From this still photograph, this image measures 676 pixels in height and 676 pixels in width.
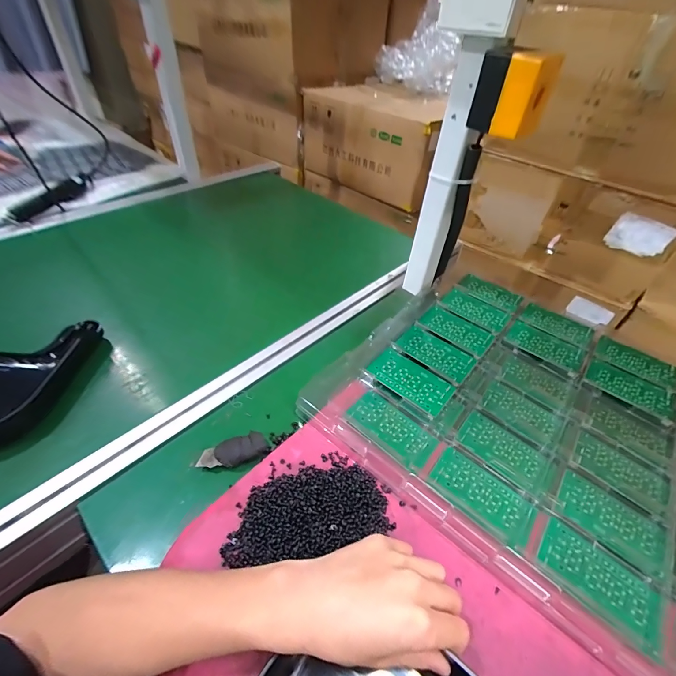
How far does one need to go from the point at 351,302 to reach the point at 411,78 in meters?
1.192

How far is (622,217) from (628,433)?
1.997 ft

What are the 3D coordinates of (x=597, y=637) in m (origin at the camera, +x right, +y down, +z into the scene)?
(0.218, 0.252, 0.291)

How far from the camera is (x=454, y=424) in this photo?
0.425m

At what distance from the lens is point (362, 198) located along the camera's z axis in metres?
1.241

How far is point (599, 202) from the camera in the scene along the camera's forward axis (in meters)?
0.814

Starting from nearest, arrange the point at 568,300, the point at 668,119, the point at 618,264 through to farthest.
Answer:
the point at 668,119, the point at 618,264, the point at 568,300

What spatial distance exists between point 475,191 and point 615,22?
1.295 feet

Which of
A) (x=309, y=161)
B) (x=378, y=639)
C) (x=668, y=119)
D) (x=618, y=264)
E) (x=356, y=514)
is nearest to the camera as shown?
(x=378, y=639)

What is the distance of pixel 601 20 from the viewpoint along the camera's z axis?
662 millimetres

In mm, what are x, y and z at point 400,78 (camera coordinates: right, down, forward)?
(251, -1045, 1392)

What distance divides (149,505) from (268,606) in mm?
191

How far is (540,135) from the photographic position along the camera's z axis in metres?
0.809

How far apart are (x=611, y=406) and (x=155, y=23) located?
105.4 cm

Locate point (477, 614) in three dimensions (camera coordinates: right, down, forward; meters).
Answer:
(0.121, 0.240, 0.301)

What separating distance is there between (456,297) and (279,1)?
1134 millimetres

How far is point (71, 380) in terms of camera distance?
1.522 ft

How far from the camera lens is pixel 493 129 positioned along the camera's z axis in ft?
1.346

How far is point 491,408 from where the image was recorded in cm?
44.9

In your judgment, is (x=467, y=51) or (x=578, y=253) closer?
(x=467, y=51)

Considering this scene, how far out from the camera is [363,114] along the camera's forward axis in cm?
106.7

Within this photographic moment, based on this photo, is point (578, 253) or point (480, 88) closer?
point (480, 88)

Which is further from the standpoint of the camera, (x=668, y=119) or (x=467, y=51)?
(x=668, y=119)
